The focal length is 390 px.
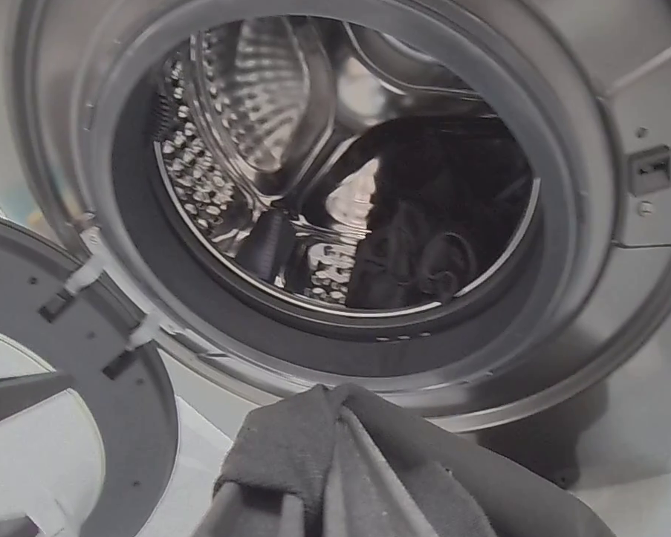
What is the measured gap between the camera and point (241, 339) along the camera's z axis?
1.138ft

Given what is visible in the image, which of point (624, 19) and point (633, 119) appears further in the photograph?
point (633, 119)

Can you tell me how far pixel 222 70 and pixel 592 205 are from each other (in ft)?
1.563

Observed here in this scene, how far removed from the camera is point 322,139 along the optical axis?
494 millimetres

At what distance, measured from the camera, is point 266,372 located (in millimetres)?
369

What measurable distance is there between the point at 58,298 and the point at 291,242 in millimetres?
358

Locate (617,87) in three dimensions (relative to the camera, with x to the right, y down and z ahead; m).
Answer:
(0.122, -0.071, 0.132)

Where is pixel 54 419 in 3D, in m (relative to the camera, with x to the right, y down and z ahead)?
(-0.235, 0.140, 0.277)

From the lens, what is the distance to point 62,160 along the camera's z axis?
0.775 feet

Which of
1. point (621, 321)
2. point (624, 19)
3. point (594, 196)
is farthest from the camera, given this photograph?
point (621, 321)

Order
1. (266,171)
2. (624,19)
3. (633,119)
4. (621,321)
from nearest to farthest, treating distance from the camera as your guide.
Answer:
1. (624,19)
2. (633,119)
3. (621,321)
4. (266,171)

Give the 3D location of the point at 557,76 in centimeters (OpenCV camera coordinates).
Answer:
(9.5, -7.6, 13.7)

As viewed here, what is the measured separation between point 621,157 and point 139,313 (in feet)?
1.249

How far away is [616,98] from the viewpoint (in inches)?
5.35

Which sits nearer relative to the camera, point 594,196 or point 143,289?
point 594,196

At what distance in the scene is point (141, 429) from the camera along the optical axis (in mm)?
344

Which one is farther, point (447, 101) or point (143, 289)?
point (447, 101)

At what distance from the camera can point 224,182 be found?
0.564m

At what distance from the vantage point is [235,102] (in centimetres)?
49.6

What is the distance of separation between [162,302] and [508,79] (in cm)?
31.3

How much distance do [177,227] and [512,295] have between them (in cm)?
29.0

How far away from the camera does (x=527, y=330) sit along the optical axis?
9.60 inches

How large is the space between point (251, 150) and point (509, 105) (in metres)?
0.460
